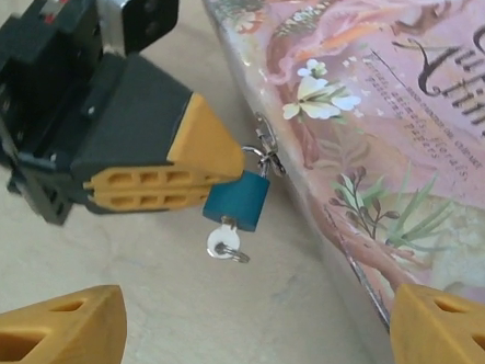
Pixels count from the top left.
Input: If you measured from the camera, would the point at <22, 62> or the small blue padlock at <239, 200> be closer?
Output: point at <22, 62>
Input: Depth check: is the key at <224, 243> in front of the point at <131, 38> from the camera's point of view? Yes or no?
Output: Yes.
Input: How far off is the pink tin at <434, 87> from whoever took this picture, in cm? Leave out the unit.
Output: 18.2
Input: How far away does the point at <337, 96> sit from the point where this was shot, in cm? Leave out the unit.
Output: 19.4
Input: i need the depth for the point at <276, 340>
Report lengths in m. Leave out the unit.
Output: 0.232
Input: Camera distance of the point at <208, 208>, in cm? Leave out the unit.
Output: 18.3
